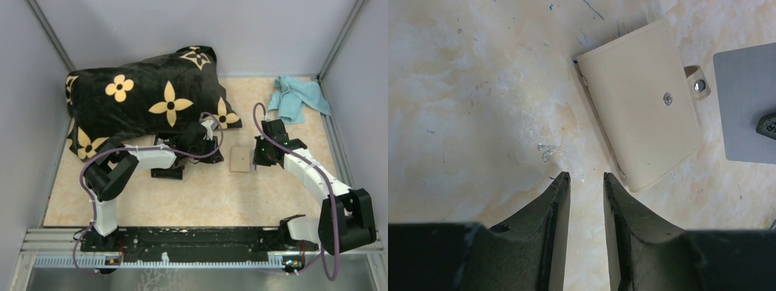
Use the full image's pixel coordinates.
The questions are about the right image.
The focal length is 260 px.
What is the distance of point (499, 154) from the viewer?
152 mm

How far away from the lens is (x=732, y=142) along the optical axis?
192 mm

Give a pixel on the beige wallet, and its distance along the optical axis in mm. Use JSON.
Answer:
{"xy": [640, 103], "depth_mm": 179}

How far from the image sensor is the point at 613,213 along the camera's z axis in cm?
10.4

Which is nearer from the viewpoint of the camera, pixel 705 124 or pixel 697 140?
pixel 697 140

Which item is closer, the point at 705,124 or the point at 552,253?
the point at 552,253

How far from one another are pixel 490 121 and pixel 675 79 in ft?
0.433

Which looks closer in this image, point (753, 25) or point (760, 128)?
point (760, 128)

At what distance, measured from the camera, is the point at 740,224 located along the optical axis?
300 mm

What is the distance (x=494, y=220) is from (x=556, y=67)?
0.331ft

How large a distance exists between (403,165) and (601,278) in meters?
0.155

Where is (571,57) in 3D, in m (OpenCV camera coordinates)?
(-0.007, -0.057, 0.170)

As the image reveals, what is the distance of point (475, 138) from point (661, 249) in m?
0.127

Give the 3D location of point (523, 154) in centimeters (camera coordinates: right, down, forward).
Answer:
(-3.5, 0.5, 16.0)

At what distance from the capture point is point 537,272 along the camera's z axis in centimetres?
6.0

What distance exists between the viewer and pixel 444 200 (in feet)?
0.458

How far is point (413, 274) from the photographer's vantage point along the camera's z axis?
30 millimetres

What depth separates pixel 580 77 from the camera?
0.175 m

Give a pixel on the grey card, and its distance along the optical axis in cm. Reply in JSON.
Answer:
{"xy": [752, 97], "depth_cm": 16.8}
